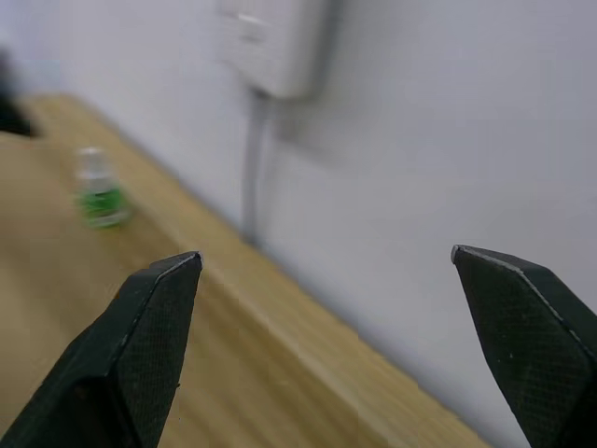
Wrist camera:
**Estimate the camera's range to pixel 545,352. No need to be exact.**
7 cm

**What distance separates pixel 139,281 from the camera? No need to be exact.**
8 cm

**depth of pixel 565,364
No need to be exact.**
6 cm

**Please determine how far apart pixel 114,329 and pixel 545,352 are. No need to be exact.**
8 cm

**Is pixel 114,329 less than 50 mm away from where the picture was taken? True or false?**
false

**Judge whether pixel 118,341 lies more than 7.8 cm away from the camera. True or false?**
false

